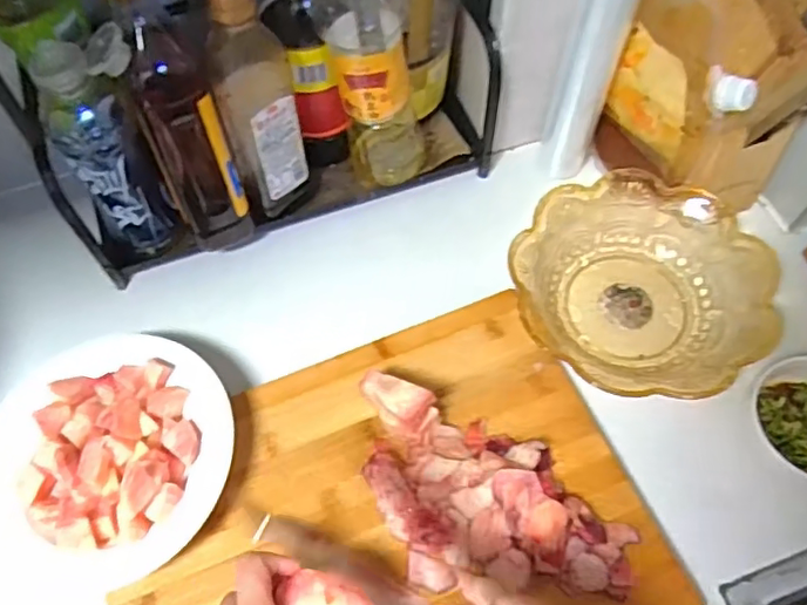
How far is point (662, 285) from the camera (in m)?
0.596
